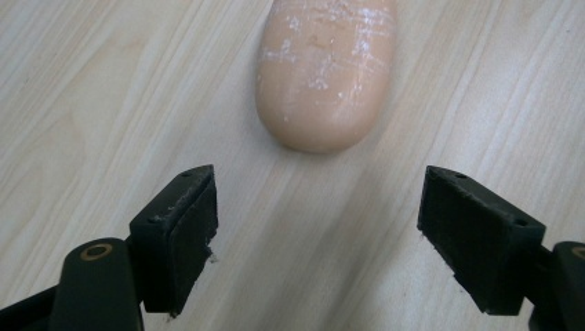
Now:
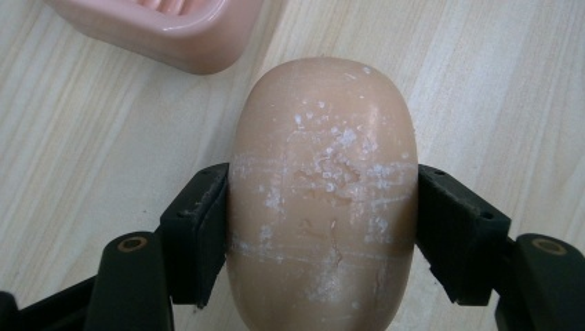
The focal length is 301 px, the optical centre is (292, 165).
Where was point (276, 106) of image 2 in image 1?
out of view
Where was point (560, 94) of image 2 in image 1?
out of view
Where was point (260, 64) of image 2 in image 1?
out of view
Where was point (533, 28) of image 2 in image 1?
out of view
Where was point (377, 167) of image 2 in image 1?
moved
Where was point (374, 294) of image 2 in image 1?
moved
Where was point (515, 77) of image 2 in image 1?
out of view
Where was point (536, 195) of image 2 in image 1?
[503, 21]
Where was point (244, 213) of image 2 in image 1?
moved
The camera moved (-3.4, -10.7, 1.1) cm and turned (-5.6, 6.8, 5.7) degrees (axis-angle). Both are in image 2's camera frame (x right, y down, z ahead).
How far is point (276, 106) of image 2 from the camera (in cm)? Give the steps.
Same point in image 1: out of view, so can't triangulate
Depth ≈ 7.9 cm
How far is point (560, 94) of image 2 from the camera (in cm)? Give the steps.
Same point in image 1: out of view, so can't triangulate
Depth ≈ 13.8 cm
